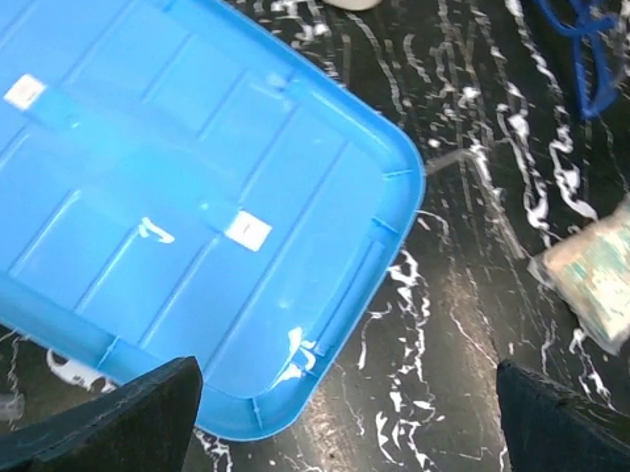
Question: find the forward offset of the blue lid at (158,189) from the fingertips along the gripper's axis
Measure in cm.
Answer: About 17.8 cm, forward only.

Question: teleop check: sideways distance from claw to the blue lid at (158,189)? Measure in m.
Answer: Roughly 0.120 m to the left for the blue lid at (158,189).

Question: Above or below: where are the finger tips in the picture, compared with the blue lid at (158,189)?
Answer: The finger tips appear below the blue lid at (158,189) in the picture.

